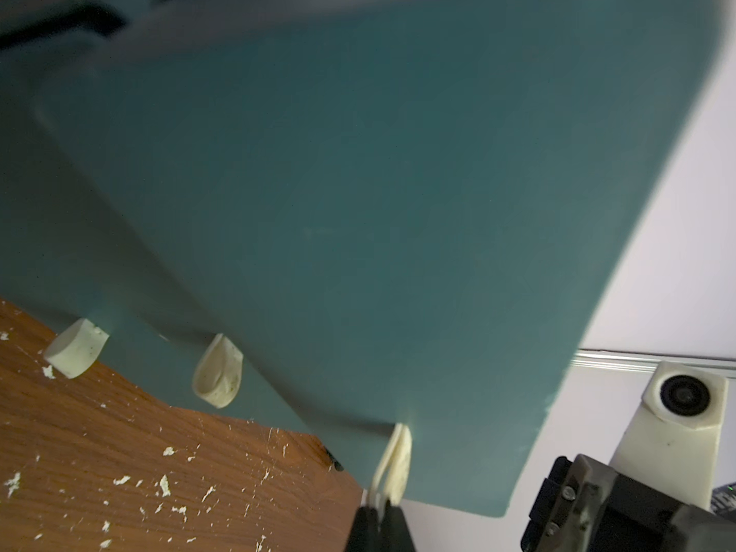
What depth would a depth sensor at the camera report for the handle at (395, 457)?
9.0 centimeters

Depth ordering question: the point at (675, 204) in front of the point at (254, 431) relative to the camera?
No

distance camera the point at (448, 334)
5.9 centimeters

